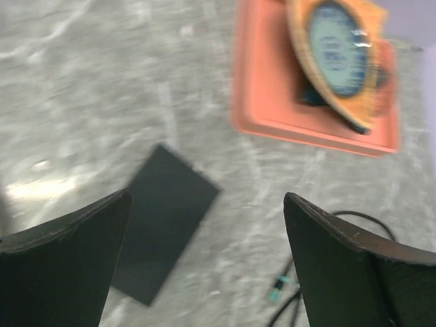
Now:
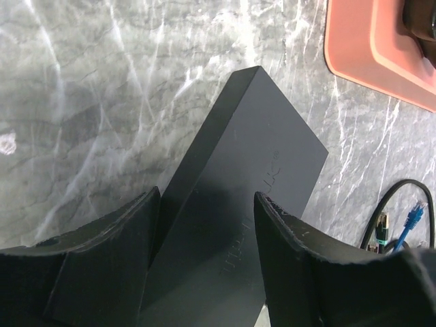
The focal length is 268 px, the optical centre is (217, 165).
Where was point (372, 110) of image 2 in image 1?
[289, 155]
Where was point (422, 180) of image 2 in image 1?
[374, 214]
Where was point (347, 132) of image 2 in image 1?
[261, 170]
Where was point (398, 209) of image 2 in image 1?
hidden
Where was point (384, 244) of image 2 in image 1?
hidden
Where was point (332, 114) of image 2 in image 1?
[243, 157]
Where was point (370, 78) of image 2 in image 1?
[272, 133]
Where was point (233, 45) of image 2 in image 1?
[157, 121]
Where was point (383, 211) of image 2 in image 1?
hidden
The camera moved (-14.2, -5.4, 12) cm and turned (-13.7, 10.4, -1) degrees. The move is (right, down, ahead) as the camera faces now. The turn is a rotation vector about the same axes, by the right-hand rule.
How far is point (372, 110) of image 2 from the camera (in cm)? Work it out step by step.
Match in image 1: (289, 155)
Lens distortion: small
Without the rotation = (289, 155) rotated by (13.7, -10.4, 1) degrees = (241, 91)
Parallax in x = 241 − 372 = -131 px
Pixels from centre = 241 − 217 = 24 px
Depth = (focal length × move right − pixels from centre × move ahead) ÷ parallax = (268 × (-14.2) − 24 × 12) ÷ (-131) = (-3805.6 − 288) ÷ (-131) = -4093.6 ÷ (-131) = 31.2 cm
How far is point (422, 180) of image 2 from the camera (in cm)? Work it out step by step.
Match in image 1: (374, 214)
Lens distortion: small
Without the rotation = (374, 214) rotated by (13.7, -10.4, 1) degrees = (312, 150)
Parallax in x = 312 − 422 = -110 px
Pixels from centre = 312 − 217 = 95 px
Depth = (focal length × move right − pixels from centre × move ahead) ÷ parallax = (268 × (-14.2) − 95 × 12) ÷ (-110) = (-3805.6 − 1140) ÷ (-110) = -4945.6 ÷ (-110) = 45.0 cm
